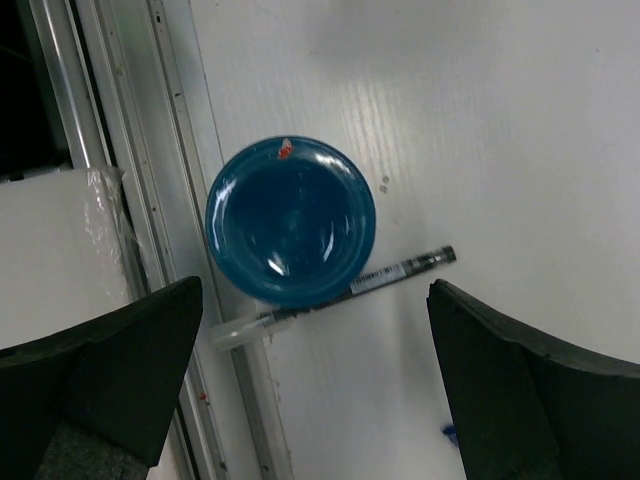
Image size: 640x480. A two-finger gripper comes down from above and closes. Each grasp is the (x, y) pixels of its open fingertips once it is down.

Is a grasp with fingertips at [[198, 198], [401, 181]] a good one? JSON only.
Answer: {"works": true}

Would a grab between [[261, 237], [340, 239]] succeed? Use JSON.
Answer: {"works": false, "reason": "too_narrow"}

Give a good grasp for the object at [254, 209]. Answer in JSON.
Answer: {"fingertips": [[250, 131], [349, 306]]}

